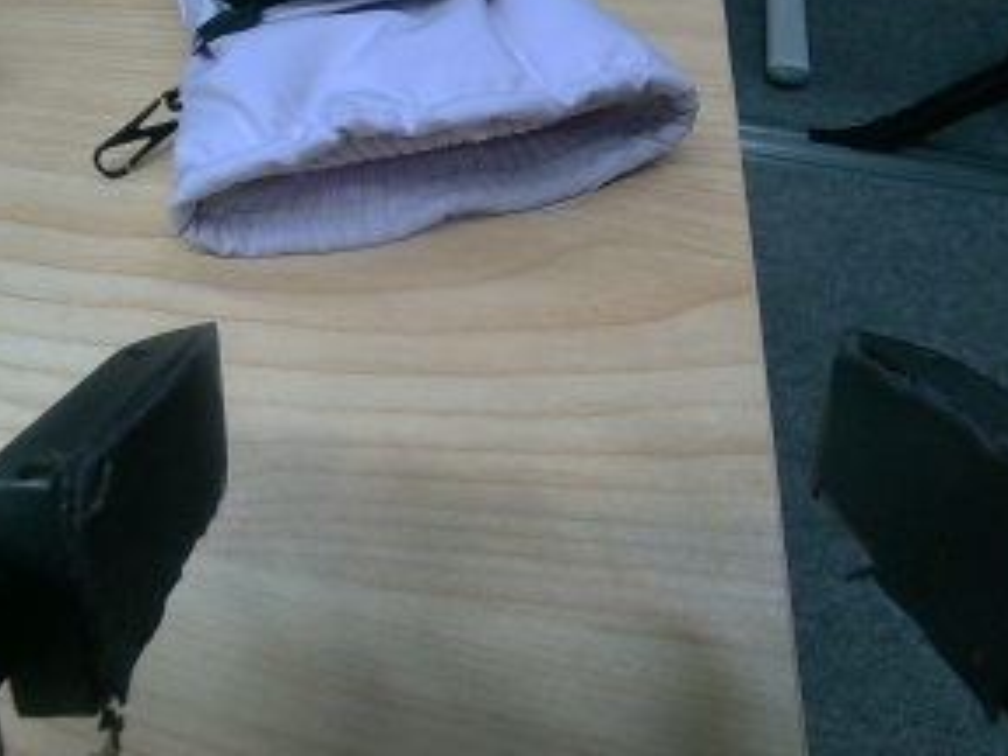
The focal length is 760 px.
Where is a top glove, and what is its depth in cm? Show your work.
Pixel: (421, 89)
Edges: (180, 86), (681, 74)
Apparent size = √((681 - 180)² + (86 - 74)²) = 501 px
Real size ≈ 11.3 cm
Depth = focal length × real size / apparent size = 760 × 11.3 / 501 = 17.1 cm
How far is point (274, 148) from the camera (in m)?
0.152
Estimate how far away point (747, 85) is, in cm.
135.6
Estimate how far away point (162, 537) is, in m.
0.078
